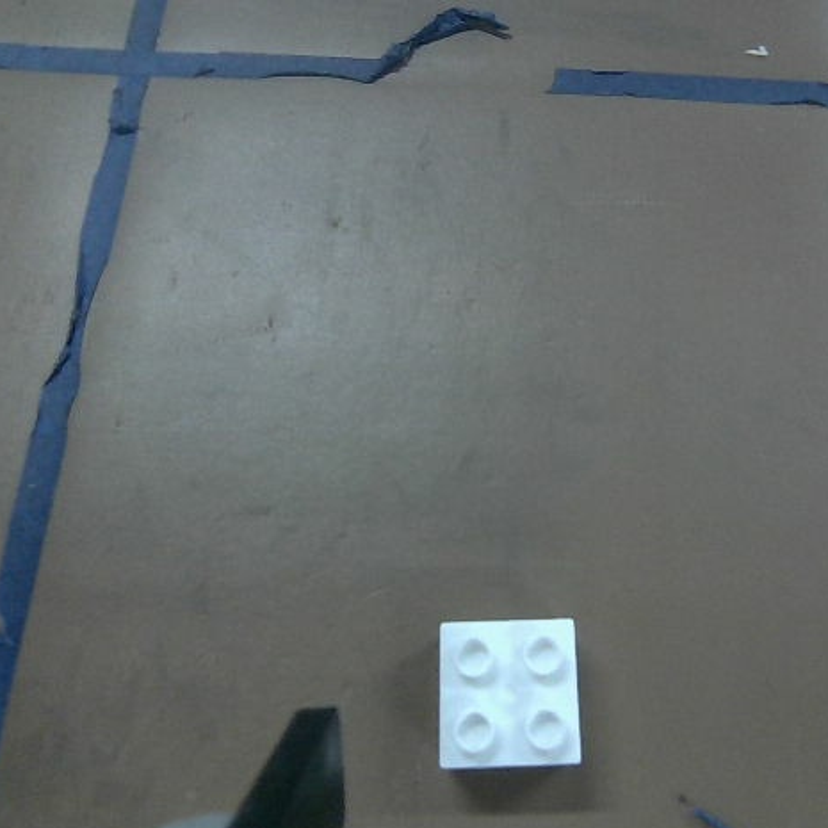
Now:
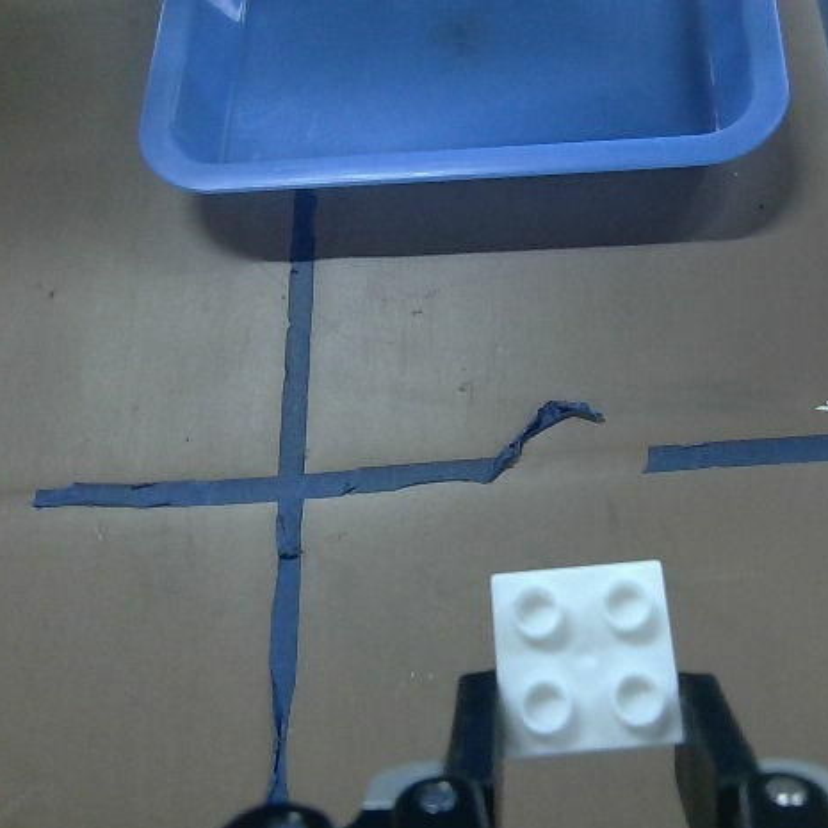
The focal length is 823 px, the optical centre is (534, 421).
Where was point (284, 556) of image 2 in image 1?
[116, 130]
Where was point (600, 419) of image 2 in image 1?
[506, 34]
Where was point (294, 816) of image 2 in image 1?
on the gripper
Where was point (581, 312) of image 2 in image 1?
out of view
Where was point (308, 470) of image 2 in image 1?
[161, 48]
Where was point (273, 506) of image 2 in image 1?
[113, 79]
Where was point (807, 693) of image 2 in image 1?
[694, 323]
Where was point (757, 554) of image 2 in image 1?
[660, 184]
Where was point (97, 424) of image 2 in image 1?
out of view
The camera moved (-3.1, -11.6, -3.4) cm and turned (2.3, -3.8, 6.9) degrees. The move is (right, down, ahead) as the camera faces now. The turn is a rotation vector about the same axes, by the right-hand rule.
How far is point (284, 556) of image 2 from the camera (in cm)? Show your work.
Same point in image 1: (116, 130)
Lens distortion: small
With the camera's turn undone = (116, 130) rotated by (-2.3, 3.8, -6.9) degrees = (159, 222)
Shift in y = 222 - 556 = -334 px
Pixels from centre = 222 - 421 = -199 px
Depth = (focal length * move down - pixels from centre * move ahead) / shift = (823 * (-11.6) - (-199) * (-3.4)) / (-334) = (-9546.8 - 676.6) / (-334) = -10223.4 / (-334) = 30.6 cm
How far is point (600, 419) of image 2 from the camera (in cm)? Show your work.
Same point in image 1: (506, 34)
Lens distortion: small
With the camera's turn undone = (506, 34) rotated by (-2.3, 3.8, -6.9) degrees = (517, 77)
Shift in y = 77 - 419 = -342 px
Pixels from centre = 77 - 421 = -344 px
Depth = (focal length * move down - pixels from centre * move ahead) / shift = (823 * (-11.6) - (-344) * (-3.4)) / (-342) = (-9546.8 - 1169.6) / (-342) = -10716.4 / (-342) = 31.3 cm
